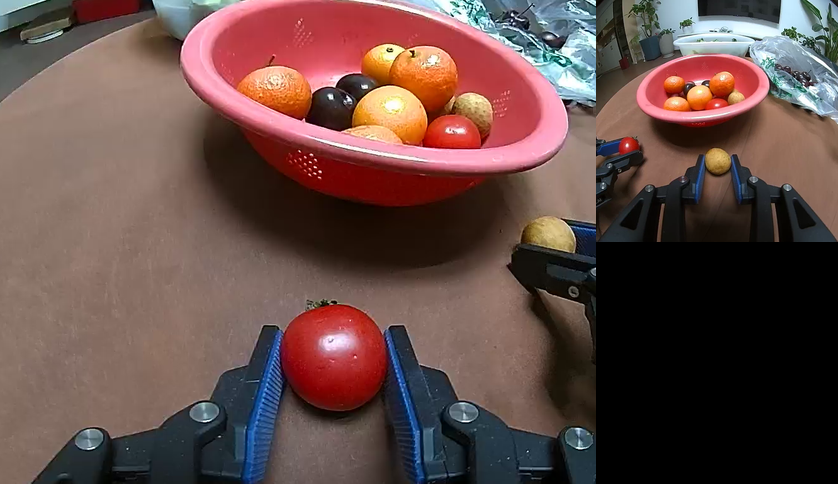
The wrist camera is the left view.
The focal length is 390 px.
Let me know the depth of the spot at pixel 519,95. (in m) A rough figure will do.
0.18 metres
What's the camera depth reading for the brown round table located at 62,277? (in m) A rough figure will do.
0.15 metres
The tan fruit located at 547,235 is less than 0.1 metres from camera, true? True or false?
False
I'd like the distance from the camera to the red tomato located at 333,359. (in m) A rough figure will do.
0.10 metres
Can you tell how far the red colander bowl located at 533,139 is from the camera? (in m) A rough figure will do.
0.13 metres
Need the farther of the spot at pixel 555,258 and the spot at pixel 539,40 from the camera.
The spot at pixel 539,40
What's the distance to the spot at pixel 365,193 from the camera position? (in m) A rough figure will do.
0.15 metres
